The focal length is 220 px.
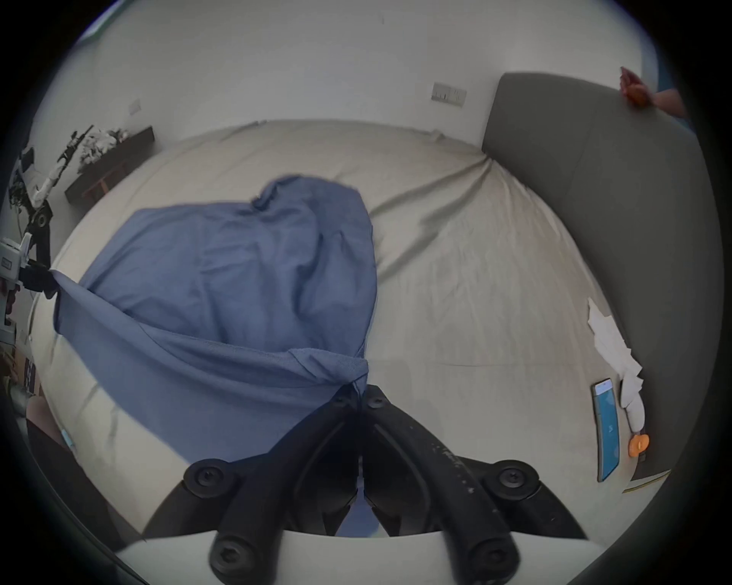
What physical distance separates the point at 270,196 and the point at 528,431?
48.6 centimetres

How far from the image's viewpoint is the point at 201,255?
0.236 m

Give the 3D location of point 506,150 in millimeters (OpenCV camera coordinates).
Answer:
(620, -630, 683)

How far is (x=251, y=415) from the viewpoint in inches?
5.55

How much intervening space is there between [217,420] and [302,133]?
92.5cm

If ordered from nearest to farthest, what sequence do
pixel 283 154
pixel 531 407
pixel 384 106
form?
pixel 531 407
pixel 283 154
pixel 384 106

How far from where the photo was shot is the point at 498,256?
0.318 metres

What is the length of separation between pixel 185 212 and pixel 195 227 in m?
0.095

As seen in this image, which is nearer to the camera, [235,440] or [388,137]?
[235,440]

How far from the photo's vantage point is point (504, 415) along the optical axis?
0.563 ft

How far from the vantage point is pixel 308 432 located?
6.7 cm

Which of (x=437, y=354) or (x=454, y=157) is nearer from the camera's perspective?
(x=437, y=354)

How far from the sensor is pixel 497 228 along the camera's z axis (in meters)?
0.371

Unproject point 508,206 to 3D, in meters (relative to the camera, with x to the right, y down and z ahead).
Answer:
(0.363, -0.221, 0.449)

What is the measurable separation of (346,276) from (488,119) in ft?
4.126

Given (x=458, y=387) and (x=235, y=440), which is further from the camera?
(x=458, y=387)

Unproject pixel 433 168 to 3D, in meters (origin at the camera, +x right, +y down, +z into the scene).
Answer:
(0.188, -0.348, 0.524)

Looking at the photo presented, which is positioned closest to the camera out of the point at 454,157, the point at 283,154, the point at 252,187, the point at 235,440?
the point at 235,440

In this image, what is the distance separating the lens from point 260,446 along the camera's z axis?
0.419 feet

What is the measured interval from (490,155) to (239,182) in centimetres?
110.9

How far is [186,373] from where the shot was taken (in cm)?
14.2

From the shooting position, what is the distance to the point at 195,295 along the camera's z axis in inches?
7.72

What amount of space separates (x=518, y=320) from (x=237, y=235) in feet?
1.314
